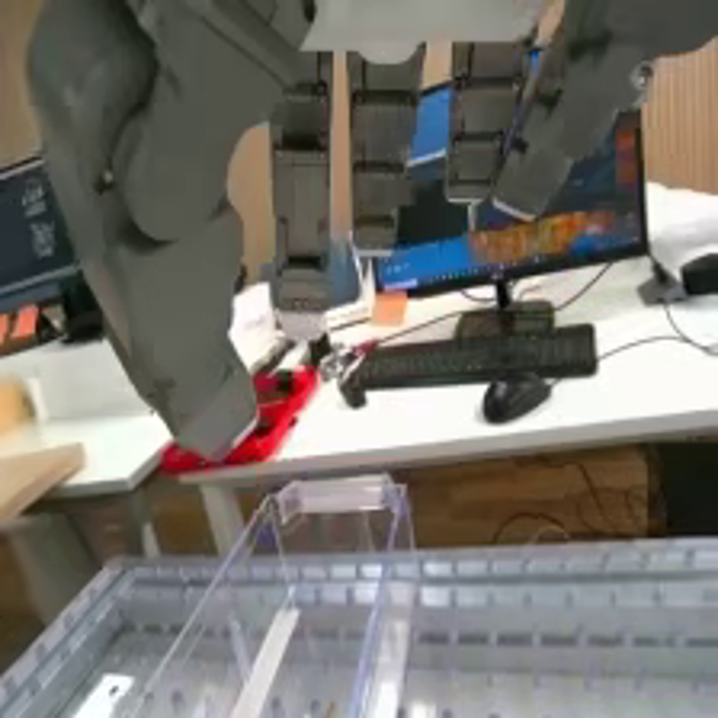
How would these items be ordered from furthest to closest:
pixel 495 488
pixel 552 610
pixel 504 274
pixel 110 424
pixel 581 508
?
pixel 495 488
pixel 581 508
pixel 110 424
pixel 504 274
pixel 552 610

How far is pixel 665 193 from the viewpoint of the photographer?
2.753ft

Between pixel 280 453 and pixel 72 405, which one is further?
pixel 72 405

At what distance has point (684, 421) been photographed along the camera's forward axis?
1.737ft

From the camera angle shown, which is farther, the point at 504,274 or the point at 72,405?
the point at 72,405

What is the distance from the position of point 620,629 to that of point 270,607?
220 millimetres

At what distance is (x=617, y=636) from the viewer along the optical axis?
24.5cm

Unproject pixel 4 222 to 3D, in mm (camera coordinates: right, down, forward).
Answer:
(-1059, -299, 1285)

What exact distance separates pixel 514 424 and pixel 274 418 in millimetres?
406

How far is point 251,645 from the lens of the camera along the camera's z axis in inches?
11.41

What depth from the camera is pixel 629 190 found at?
789mm

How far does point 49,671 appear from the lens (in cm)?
33.1

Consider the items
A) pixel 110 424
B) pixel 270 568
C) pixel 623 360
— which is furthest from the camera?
pixel 110 424

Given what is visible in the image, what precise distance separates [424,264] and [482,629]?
0.747 meters

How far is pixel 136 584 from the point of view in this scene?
1.275ft

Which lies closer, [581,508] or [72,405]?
[72,405]

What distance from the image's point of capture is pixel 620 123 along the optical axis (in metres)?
0.781

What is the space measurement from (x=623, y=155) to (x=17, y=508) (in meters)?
1.135

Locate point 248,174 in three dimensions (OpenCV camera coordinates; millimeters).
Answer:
(-746, -890, 2834)

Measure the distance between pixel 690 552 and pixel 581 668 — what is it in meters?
0.105

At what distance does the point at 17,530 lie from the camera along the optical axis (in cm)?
131.6

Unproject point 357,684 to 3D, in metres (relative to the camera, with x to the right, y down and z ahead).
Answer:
(-0.003, 0.105, 0.185)

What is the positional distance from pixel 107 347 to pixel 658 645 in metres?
1.142
